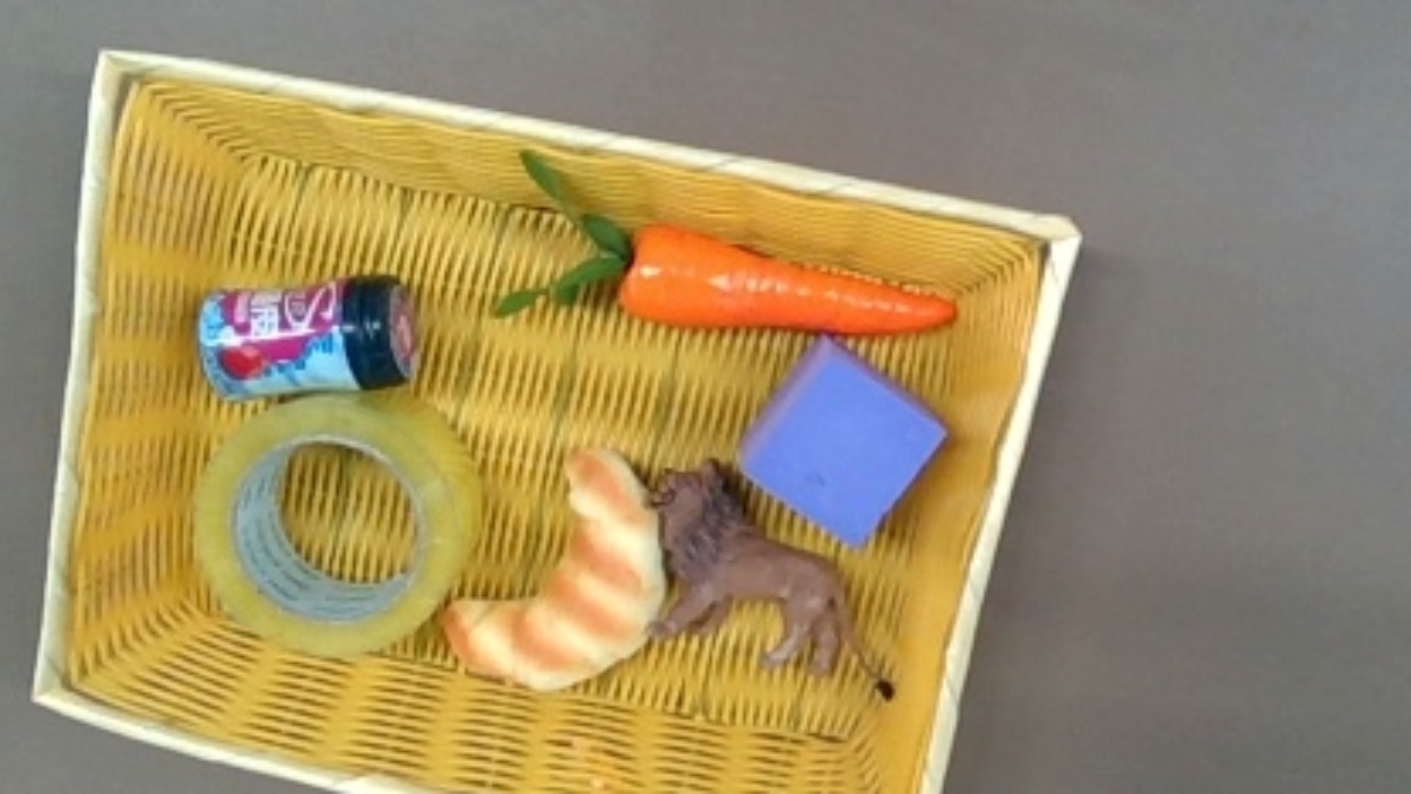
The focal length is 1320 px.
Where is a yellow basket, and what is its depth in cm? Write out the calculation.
Pixel: (232, 178)
Edge pixels: (66, 391), (987, 558)
Apparent size = sqrt((987 - 66)**2 + (558 - 391)**2) = 936 px
Actual size ~ 38.2 cm
Depth = focal length * actual size / apparent size = 1320 * 38.2 / 936 = 53.9 cm
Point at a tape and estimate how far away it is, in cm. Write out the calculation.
Pixel: (300, 609)
Edge pixels: (195, 525), (476, 525)
Apparent size = 476 - 195 = 281 px
Actual size ~ 11.6 cm
Depth = focal length * actual size / apparent size = 1320 * 11.6 / 281 = 54.5 cm
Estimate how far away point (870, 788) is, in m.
0.589
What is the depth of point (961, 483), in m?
0.558
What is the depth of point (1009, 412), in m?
0.534
